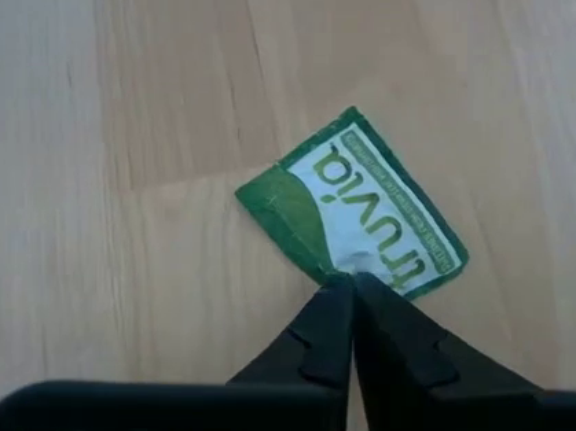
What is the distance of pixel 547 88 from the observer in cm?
10.3

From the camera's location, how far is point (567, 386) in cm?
9.2

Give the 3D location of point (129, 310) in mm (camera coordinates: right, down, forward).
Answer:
(-35, 21, 100)

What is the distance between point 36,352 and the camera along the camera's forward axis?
99 mm

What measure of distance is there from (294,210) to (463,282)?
1.61 inches

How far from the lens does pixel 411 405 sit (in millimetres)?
61

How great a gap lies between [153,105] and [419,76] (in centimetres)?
6.5

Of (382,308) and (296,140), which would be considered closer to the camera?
(382,308)

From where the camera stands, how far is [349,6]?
0.368 feet

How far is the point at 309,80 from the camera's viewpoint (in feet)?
0.357

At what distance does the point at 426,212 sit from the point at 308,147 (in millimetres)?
31

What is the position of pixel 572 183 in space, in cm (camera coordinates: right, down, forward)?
(6.5, -0.7, 10.0)

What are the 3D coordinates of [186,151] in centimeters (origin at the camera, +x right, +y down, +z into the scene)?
(-2.4, -1.5, 10.7)

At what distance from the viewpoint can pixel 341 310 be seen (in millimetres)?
84

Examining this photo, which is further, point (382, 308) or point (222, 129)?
point (222, 129)

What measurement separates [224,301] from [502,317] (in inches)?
2.41

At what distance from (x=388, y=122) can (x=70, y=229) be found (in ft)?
0.258

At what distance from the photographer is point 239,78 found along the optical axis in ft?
0.360

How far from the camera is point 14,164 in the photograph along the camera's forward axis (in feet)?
0.347

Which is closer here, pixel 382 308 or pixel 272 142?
pixel 382 308

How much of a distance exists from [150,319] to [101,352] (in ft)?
0.042
